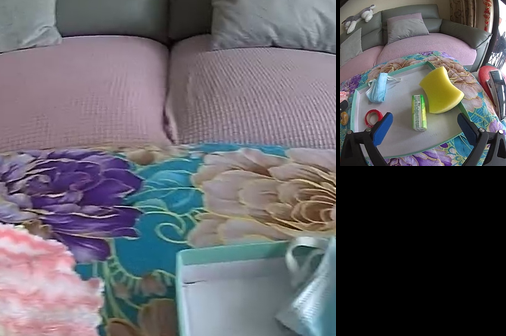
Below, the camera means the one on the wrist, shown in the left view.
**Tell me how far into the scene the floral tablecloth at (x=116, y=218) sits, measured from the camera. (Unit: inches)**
Somewhere near 11.1 in.

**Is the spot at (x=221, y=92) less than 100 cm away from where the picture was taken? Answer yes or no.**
Yes

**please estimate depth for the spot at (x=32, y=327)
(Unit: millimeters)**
Its depth is about 165 mm.

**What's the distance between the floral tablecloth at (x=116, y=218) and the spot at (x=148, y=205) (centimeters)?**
Best guess: 2.9 cm.

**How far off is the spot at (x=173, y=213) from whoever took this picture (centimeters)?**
I'd say 28.5 cm.

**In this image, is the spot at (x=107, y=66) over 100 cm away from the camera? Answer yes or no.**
No

